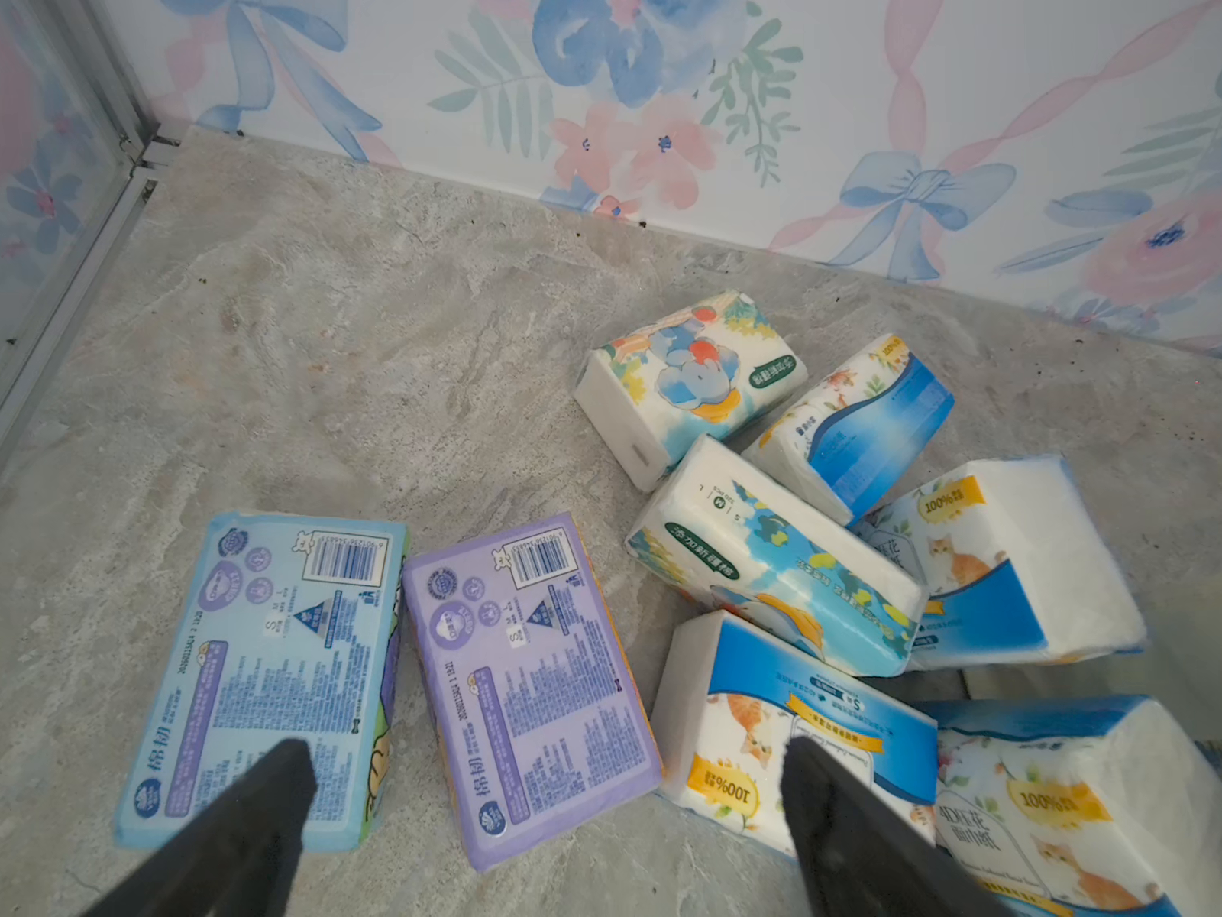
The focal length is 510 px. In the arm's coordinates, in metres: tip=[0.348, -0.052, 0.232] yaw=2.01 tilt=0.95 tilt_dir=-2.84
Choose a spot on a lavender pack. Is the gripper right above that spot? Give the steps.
Lavender pack: pixel (524, 682)
Spot straight below the gripper: (485, 748)
Error right in the picture ≈ 0.017 m
Error up in the picture ≈ 0.027 m
Picture right, in the arm's axes = (cos(yaw), sin(yaw)) = (cos(2.01), sin(2.01)) = (-0.425, 0.905)
Picture up, in the arm's axes = (-sin(yaw), cos(yaw)) = (-0.905, -0.425)
Move = error right * picture right + error up * picture up = 0.017 * (-0.425, 0.905) + 0.027 * (-0.905, -0.425) = (-0.032, 0.004) m
New position = tip + move = (0.348, -0.052) + (-0.032, 0.004) = (0.316, -0.048) m
Length of the move = sqrt((-0.032)^2 + 0.004^2) = 0.032 m
Lined up (within 0.02 m)? 0.032 >= 0.02, so no
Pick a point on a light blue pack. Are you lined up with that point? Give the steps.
Light blue pack: pixel (270, 675)
Spot straight below the gripper: (485, 748)
Error right in the picture ≈ -0.097 m
Error up in the picture ≈ 0.028 m
Picture right, in the arm's axes = (cos(yaw), sin(yaw)) = (cos(2.01), sin(2.01)) = (-0.425, 0.905)
Picture up, in the arm's axes = (-sin(yaw), cos(yaw)) = (-0.905, -0.425)
Move = error right * picture right + error up * picture up = -0.097 * (-0.425, 0.905) + 0.028 * (-0.905, -0.425) = (0.016, -0.100) m
New position = tip + move = (0.348, -0.052) + (0.016, -0.100) = (0.364, -0.152) m
Length of the move = sqrt(0.016^2 + (-0.100)^2) = 0.101 m
Lined up (within 0.02 m)? 0.101 >= 0.02, so no
